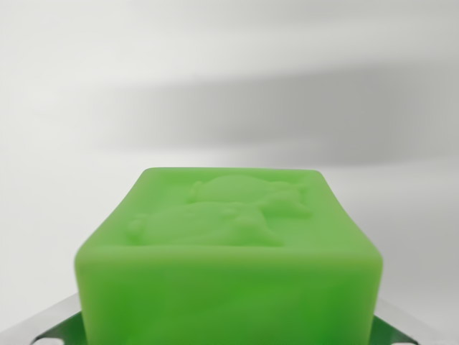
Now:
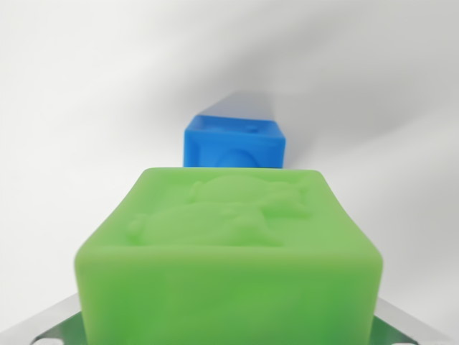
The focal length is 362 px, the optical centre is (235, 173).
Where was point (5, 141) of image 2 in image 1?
[37, 175]
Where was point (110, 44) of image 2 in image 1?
[166, 136]
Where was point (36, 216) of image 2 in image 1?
[37, 246]
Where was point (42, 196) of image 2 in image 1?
[50, 231]
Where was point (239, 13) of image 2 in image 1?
[282, 154]
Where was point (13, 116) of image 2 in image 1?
[55, 159]
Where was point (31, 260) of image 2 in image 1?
[14, 279]
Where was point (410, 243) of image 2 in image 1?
out of view
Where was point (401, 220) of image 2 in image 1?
out of view
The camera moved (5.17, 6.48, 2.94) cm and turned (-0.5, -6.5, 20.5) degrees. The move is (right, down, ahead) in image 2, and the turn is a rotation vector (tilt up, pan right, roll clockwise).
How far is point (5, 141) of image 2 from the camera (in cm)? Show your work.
In image 1: (37, 175)
Lens distortion: small
Corrected for the turn = (37, 175) rotated by (0.5, 6.5, -20.5) degrees = (99, 230)
Parallax in x = 99 - 5 = 94 px
Pixels from centre = 99 - 235 = -136 px
Depth = (focal length * move right - pixels from centre * move ahead) / parallax = (362 * 5.17 - (-136) * 2.94) / 94 = (1871.54 - (-399.84)) / 94 = 2271.38 / 94 = 24.2 cm
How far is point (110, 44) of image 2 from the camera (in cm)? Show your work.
In image 1: (166, 136)
Lens distortion: small
Corrected for the turn = (166, 136) rotated by (0.5, 6.5, -20.5) degrees = (198, 152)
Parallax in y = 152 - 44 = 108 px
Pixels from centre = 152 - 173 = -21 px
Depth = (focal length * move down - pixels from centre * move ahead) / parallax = (362 * 6.48 - (-21) * 2.94) / 108 = (2345.76 - (-61.74)) / 108 = 2407.5 / 108 = 22.3 cm
